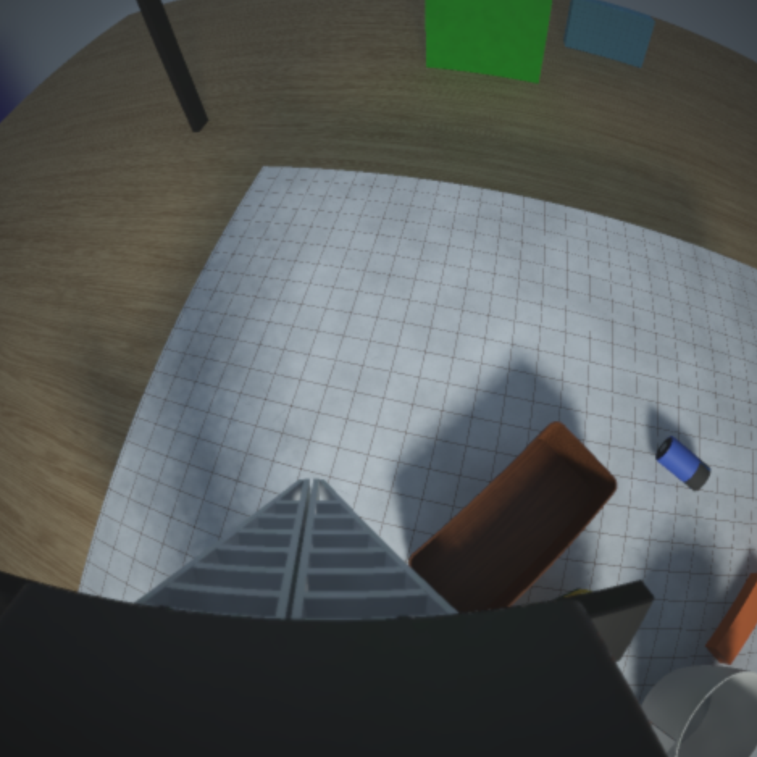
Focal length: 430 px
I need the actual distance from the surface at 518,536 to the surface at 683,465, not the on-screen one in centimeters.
16 cm
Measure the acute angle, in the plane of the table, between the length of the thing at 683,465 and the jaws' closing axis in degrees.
42 deg
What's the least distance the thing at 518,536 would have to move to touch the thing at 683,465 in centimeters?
7 cm
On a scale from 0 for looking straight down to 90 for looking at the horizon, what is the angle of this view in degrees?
24 deg
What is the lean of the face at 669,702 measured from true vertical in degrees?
5 deg
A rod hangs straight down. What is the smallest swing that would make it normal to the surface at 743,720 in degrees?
87 deg
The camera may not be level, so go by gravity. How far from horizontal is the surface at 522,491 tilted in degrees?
0 deg
